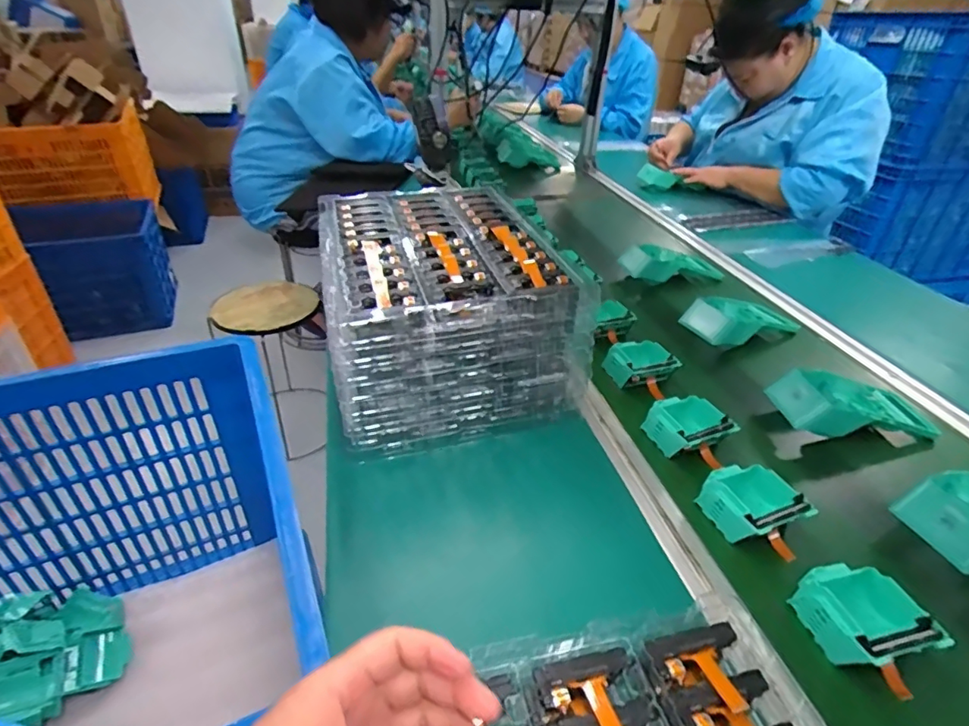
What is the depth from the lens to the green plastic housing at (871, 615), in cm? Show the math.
Edge pixels: (788, 600), (954, 643)
Physical size across the line of sight: about 13.7 cm
Size in pixels = sqrt((954 - 788)^2 + (643 - 600)^2) = 171 px
Focal length: about 520 px
Distance = focal length * physical size / size in pixels = 520 * 13.7 / 171 = 41.7 cm
